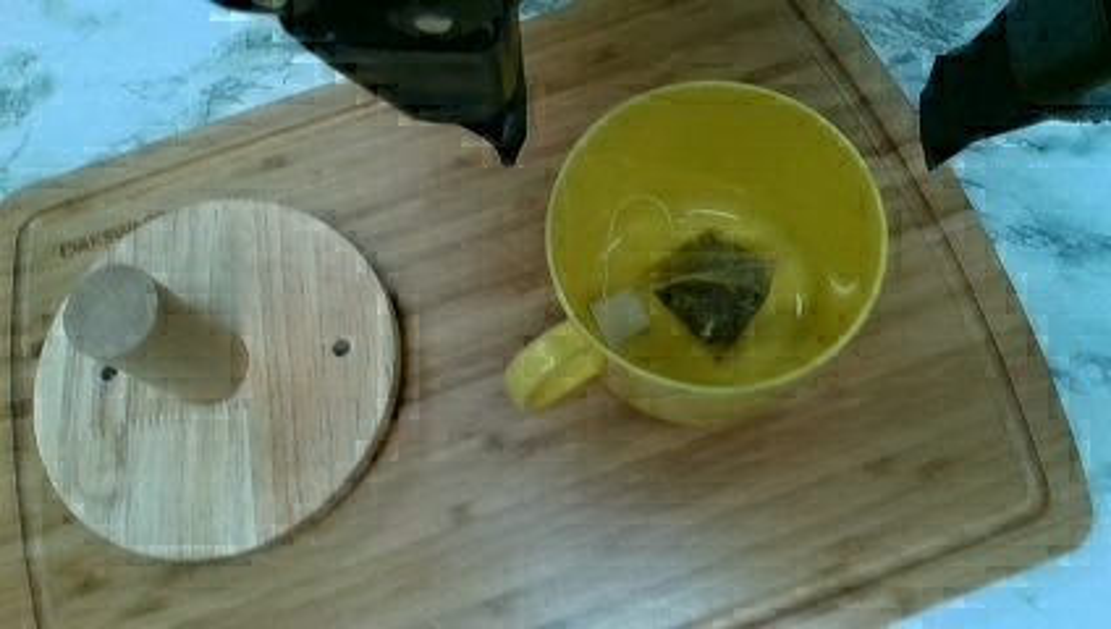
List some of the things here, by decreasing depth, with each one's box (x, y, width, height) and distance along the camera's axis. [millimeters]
tea bag: [650, 231, 126, 128], 323 mm
yellow mug: [506, 81, 382, 344], 315 mm
wooden cutting board: [0, 0, 1090, 629], 311 mm
round wooden holder: [34, 202, 364, 359], 295 mm

